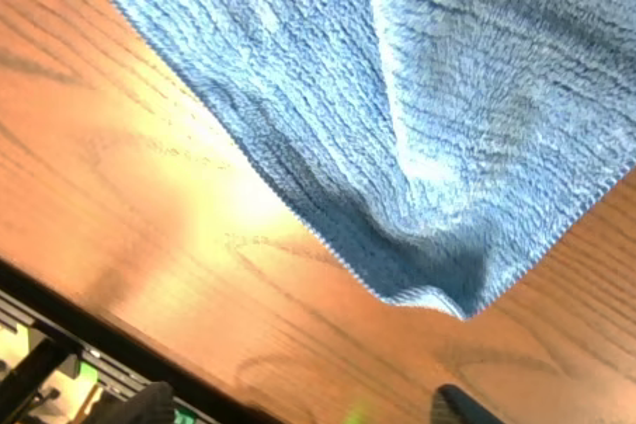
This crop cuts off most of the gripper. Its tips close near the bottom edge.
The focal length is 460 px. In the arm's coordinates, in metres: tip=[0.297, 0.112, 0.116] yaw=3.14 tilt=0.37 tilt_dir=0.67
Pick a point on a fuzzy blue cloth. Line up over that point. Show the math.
Fuzzy blue cloth: at (438, 121)
Spot straight below the gripper: (388, 160)
Error right in the picture: about 0.017 m
Error up in the picture: about 0.020 m
Picture right, in the arm's axes = (cos(yaw), sin(yaw)) = (cos(3.14), sin(3.14)) = (-1.000, 0.002)
Picture up, in the arm's axes = (-sin(yaw), cos(yaw)) = (-0.002, -1.000)
Move = error right * picture right + error up * picture up = 0.017 * (-1.000, 0.002) + 0.020 * (-0.002, -1.000) = (-0.017, -0.020) m
Goal = tip + move = (0.297, 0.112) + (-0.017, -0.020) = (0.280, 0.092) m
Distance to move = sqrt((-0.017)^2 + (-0.020)^2) = 0.026 m
Lined up already (within 0.02 m)? 0.026 >= 0.02, so no
